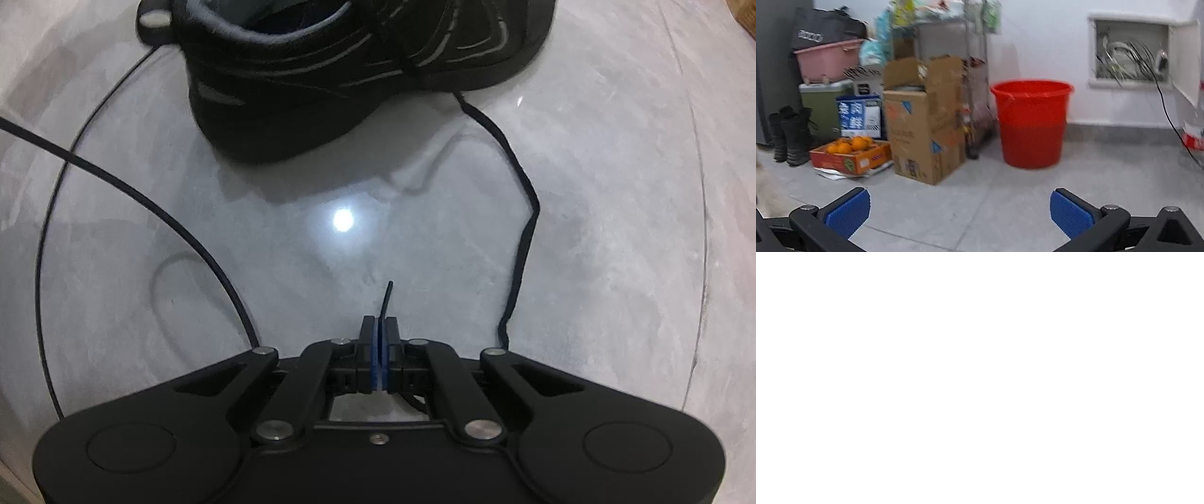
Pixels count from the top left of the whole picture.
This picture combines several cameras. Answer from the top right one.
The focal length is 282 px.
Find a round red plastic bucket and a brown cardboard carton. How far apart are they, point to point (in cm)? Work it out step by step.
Round red plastic bucket: pixel (1032, 122), depth ~ 94.6 cm
Brown cardboard carton: pixel (926, 130), depth ~ 90.1 cm
Offset in the image plane ~ 35.4 cm
Depth offset = 94.6 - 90.1 = 4.5 cm
Distance = sqrt(offset in the image plane**2 + depth offset**2) = sqrt(35.4**2 + 4.5**2) = 35.7 cm
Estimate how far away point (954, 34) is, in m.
1.28
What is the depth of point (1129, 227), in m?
0.08
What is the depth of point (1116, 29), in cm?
102.2
